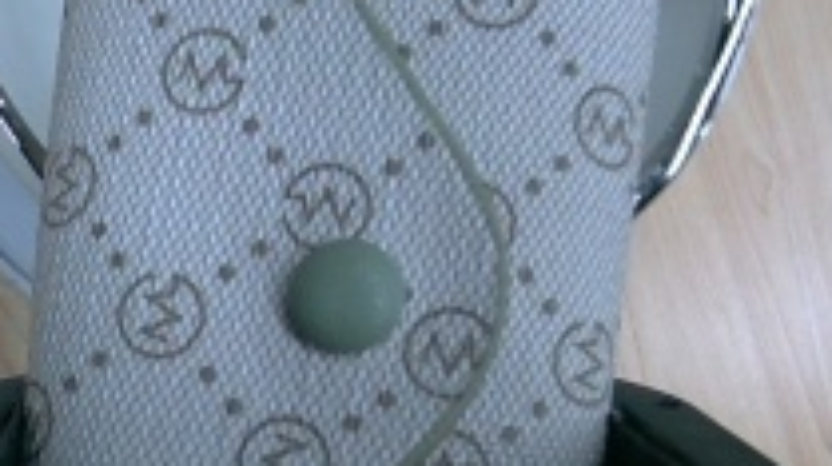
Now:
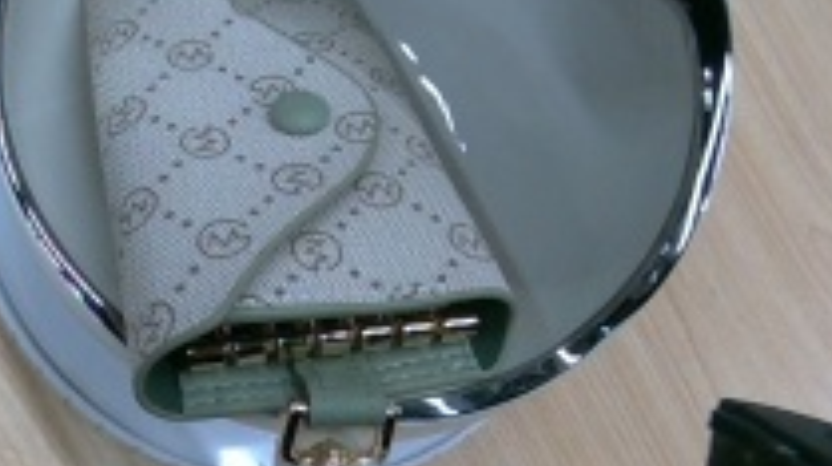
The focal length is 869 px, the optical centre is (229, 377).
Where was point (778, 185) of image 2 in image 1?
[724, 105]
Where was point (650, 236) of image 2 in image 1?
[642, 155]
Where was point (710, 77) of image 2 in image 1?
out of view
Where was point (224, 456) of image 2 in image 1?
hidden
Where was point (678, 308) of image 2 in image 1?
hidden
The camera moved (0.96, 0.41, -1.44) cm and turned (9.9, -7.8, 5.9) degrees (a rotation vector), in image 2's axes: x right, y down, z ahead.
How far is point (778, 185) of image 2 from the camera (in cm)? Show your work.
Same point in image 1: (724, 105)
Lens distortion: small
With the camera's turn undone = (724, 105) rotated by (-9.9, 7.8, -5.9) degrees = (842, 189)
Parallax in x = 842 - 778 = 64 px
Pixels from centre = 842 - 229 = 613 px
Depth = (focal length · move right - pixels from centre · move ahead) / parallax = (869 · 0.96 - 613 · (-1.44)) / 64 = (834.24 - (-882.72)) / 64 = 1716.96 / 64 = 26.8 cm
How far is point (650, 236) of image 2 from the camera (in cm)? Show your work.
Same point in image 1: (642, 155)
Lens distortion: small
With the camera's turn undone = (642, 155) rotated by (-9.9, 7.8, -5.9) degrees = (761, 250)
Parallax in x = 761 - 650 = 111 px
Pixels from centre = 761 - 229 = 532 px
Depth = (focal length · move right - pixels from centre · move ahead) / parallax = (869 · 0.96 - 532 · (-1.44)) / 111 = (834.24 - (-766.08)) / 111 = 1600.32 / 111 = 14.4 cm
